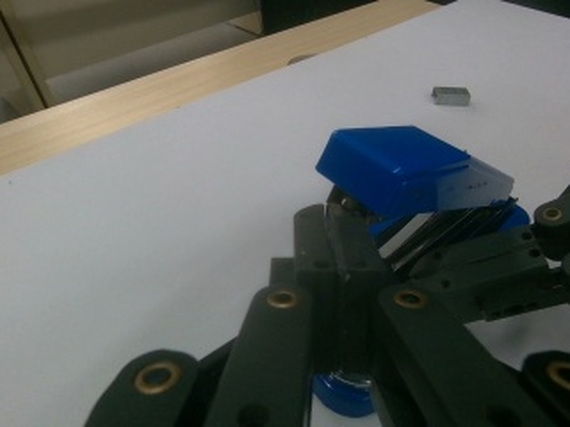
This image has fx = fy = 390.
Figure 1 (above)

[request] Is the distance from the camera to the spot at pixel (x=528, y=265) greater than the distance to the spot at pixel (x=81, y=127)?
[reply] No
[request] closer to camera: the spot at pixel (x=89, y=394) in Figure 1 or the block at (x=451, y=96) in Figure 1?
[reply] The spot at pixel (x=89, y=394) in Figure 1
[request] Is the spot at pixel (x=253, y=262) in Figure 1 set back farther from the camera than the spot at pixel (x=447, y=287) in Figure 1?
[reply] Yes
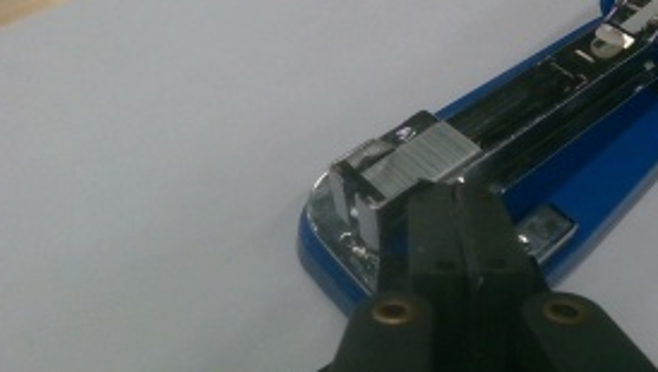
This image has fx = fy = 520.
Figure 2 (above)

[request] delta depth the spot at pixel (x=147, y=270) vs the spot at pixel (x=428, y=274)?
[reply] 7.0 cm
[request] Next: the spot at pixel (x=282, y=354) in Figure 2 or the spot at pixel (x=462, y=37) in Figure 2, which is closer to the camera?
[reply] The spot at pixel (x=282, y=354) in Figure 2
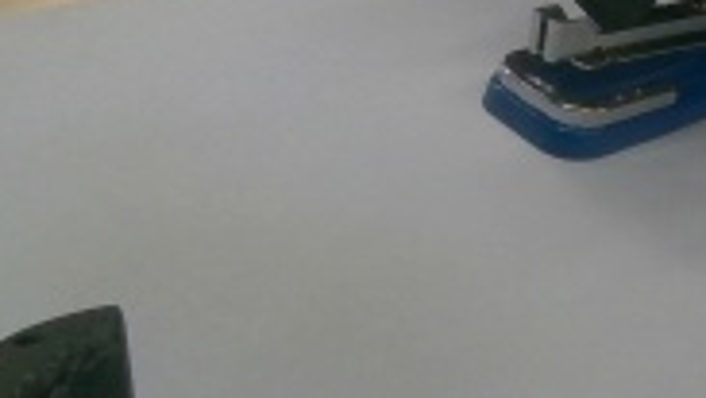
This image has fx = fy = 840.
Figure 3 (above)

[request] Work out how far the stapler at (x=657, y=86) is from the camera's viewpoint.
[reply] 29.3 cm
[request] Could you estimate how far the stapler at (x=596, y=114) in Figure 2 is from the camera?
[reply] 12.2 cm
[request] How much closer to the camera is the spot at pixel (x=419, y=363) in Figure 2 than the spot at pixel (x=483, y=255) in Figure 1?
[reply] 5.6 cm
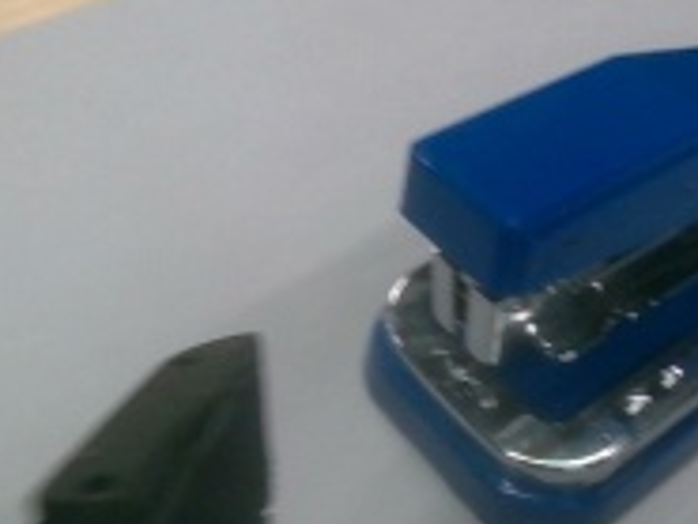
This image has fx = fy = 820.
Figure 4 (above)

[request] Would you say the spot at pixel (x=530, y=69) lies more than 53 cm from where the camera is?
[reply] No
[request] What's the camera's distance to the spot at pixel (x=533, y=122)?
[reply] 11.3 cm
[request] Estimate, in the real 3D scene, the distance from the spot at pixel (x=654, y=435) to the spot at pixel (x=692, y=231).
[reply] 3.6 cm
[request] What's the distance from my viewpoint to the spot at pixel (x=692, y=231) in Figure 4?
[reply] 13.7 cm
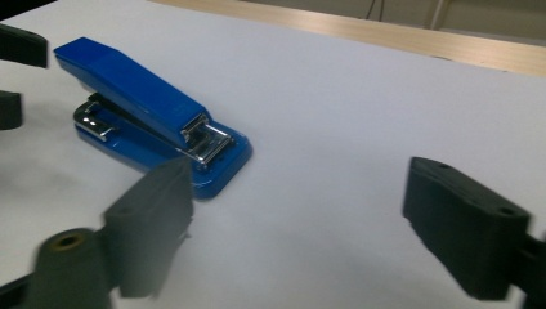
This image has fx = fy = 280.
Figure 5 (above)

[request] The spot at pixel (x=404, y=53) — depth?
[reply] 24.8 cm
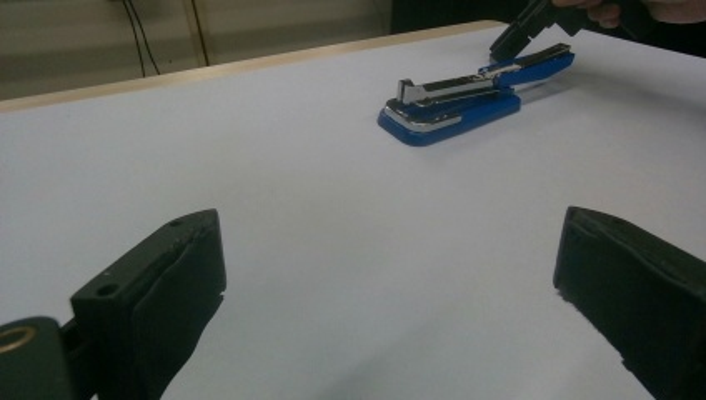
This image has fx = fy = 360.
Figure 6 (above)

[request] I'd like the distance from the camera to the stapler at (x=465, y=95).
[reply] 30.1 cm
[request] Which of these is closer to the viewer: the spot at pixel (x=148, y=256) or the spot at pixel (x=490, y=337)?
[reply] The spot at pixel (x=148, y=256)
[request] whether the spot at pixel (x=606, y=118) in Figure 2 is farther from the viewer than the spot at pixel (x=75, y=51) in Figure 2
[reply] No
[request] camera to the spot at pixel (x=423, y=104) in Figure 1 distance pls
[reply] 27.5 cm
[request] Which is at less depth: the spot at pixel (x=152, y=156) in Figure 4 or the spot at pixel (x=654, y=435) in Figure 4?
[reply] The spot at pixel (x=654, y=435) in Figure 4
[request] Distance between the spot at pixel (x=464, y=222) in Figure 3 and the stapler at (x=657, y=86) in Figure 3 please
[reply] 9.6 cm
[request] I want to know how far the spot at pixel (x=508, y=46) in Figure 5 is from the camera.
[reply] 28.2 cm
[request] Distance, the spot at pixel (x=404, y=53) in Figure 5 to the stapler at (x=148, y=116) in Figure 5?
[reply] 21.9 cm
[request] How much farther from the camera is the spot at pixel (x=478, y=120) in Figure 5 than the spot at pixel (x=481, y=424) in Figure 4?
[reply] 5.5 cm
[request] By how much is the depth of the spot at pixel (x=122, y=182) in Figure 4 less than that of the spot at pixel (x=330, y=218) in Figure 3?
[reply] 5.1 cm
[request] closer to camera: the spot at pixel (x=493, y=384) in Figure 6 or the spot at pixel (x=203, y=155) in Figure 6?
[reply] The spot at pixel (x=493, y=384) in Figure 6
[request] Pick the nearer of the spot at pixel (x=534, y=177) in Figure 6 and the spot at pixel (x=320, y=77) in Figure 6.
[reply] The spot at pixel (x=534, y=177) in Figure 6
